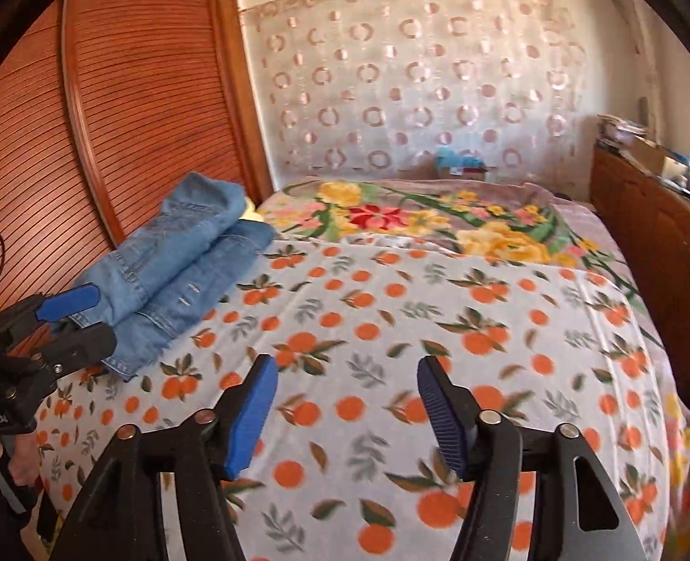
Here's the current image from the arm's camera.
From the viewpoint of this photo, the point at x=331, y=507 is 160 mm away.
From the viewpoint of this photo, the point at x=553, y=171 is 1528 mm away.
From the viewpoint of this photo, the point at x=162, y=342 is 271 mm away.
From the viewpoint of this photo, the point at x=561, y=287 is 295 mm away.
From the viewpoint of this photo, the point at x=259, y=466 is 190 mm away.
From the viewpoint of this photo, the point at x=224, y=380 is 259 mm away.
